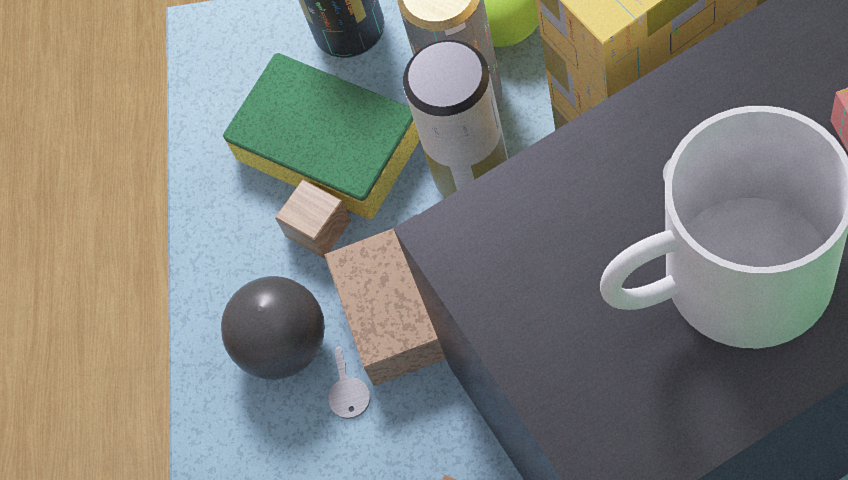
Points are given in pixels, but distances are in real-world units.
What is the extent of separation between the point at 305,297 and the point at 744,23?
327mm

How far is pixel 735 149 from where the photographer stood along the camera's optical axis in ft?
2.339

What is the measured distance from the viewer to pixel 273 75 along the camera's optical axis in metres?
1.052

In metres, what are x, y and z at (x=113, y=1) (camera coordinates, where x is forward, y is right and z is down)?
(2.305, -0.473, -0.363)

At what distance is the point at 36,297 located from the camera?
6.939 ft

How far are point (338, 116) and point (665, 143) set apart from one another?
308 millimetres

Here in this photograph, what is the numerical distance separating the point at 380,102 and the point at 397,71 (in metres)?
0.057

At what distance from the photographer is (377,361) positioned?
951 millimetres

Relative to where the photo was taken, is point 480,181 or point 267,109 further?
point 267,109

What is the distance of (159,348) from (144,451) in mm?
144

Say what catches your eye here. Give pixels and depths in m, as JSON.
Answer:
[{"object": "key", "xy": [347, 392], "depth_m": 0.982}, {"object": "ball", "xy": [272, 327], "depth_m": 0.942}]

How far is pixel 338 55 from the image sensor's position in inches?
42.69

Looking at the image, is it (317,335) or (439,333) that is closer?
(439,333)

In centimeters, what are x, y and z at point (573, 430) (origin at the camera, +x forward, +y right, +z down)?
(72.9, 7.2, 9.2)

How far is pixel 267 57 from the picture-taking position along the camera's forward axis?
1101 millimetres

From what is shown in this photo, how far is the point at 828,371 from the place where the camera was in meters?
0.722

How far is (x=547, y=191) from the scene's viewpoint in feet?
2.571
